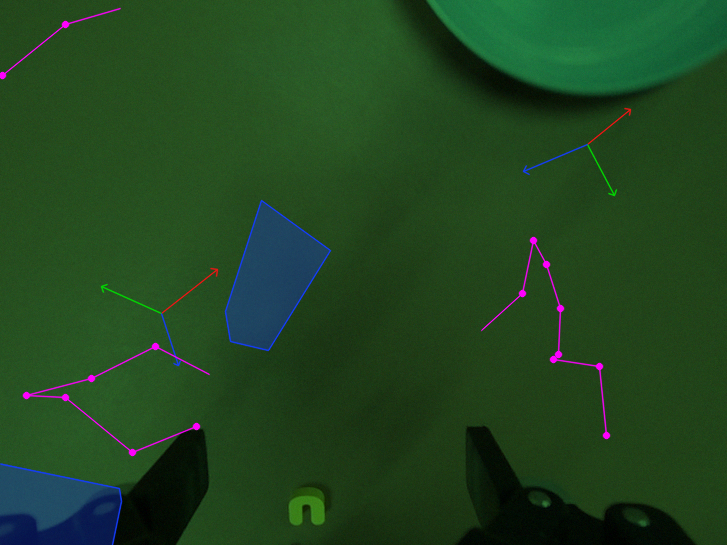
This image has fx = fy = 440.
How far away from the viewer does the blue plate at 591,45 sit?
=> The camera is 21 centimetres from the blue plate at 591,45.
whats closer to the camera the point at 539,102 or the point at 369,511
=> Pretty sure it's the point at 539,102.
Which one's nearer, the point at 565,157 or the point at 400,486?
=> The point at 565,157 is in front.
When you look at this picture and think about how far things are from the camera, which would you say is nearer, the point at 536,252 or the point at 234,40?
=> The point at 234,40 is the nearer one.
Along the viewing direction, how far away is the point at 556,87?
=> Its depth is about 20 centimetres.
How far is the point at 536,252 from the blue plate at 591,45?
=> Around 11 centimetres, point to point.
